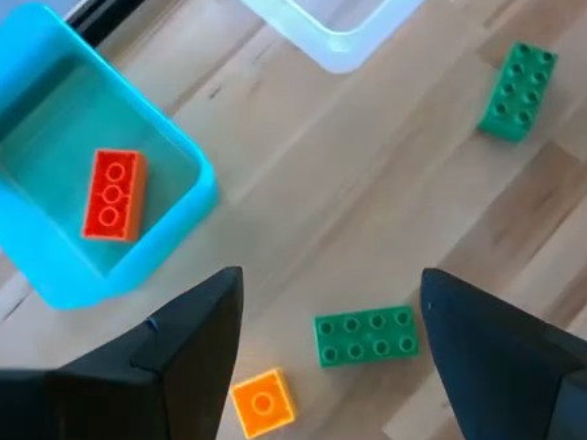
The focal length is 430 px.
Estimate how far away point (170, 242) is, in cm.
29.3
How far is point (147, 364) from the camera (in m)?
0.060
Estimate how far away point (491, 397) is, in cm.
7.5
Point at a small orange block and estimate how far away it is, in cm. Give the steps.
Location: (260, 405)
Edge pixels: (237, 413), (291, 393)
Apparent size = sqrt((291 - 237)**2 + (413 - 393)**2) = 58 px
Actual size ~ 3.6 cm
Distance = focal length * actual size / apparent size = 430 * 3.6 / 58 = 26.7 cm
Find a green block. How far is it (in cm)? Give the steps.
Location: (367, 336)
Edge pixels: (315, 343), (416, 330)
Apparent size = sqrt((416 - 315)**2 + (343 - 330)**2) = 102 px
Actual size ~ 6.4 cm
Distance = focal length * actual size / apparent size = 430 * 6.4 / 102 = 27.0 cm
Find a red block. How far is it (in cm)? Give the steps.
Location: (114, 195)
Edge pixels: (110, 241), (123, 150)
Apparent size = sqrt((123 - 110)**2 + (241 - 150)**2) = 92 px
Actual size ~ 6.6 cm
Distance = focal length * actual size / apparent size = 430 * 6.6 / 92 = 30.8 cm
